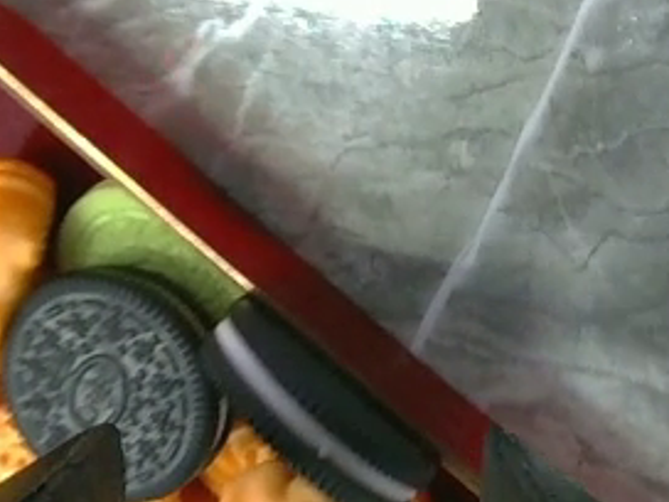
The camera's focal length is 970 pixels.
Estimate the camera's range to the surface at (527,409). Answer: From where the picture was taken, the surface at (527,409) is about 17.6 cm away.
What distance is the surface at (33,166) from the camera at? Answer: From the look of it, the surface at (33,166) is 19.8 cm from the camera.
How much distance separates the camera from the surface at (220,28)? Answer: The distance from the camera to the surface at (220,28) is 16.2 cm.
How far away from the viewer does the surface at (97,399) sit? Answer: The depth of the surface at (97,399) is 17.7 cm.
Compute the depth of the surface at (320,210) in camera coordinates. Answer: The range from the camera to the surface at (320,210) is 17.4 cm.
